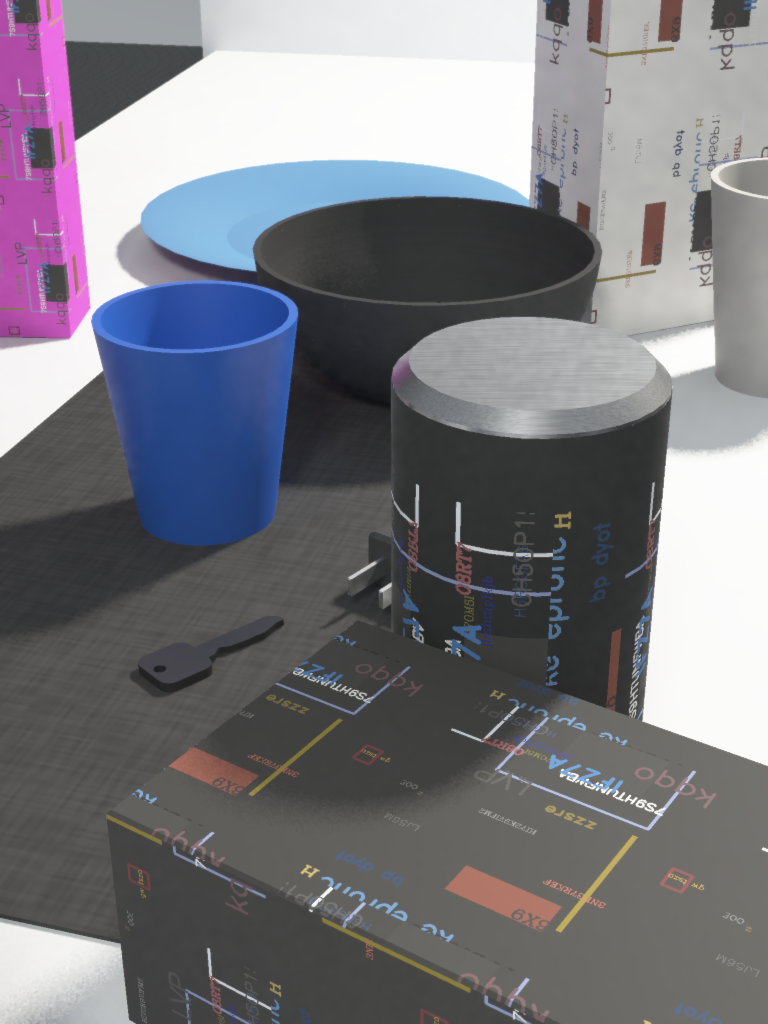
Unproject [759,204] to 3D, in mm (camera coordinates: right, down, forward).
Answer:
(148, -121, 607)

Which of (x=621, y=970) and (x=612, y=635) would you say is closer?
(x=621, y=970)

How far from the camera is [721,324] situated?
2.133ft

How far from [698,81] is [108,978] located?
1.560ft

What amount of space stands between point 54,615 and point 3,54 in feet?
0.931

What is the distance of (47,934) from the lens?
0.368 meters

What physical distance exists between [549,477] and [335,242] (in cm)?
37.6

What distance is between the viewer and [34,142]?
67.1 centimetres

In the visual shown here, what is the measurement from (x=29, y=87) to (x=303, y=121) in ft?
1.457

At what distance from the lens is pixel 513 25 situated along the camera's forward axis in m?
1.246

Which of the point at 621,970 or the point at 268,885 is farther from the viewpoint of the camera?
the point at 268,885

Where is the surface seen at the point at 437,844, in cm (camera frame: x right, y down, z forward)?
(1.1, 6.6, 30.5)

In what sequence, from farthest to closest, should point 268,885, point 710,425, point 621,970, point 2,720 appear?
point 710,425 > point 2,720 > point 268,885 > point 621,970

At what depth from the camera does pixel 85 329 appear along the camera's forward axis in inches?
28.54

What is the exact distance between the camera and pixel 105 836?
0.398 metres

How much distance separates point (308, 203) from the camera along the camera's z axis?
2.927 ft

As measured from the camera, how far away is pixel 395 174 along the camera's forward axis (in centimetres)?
91.1
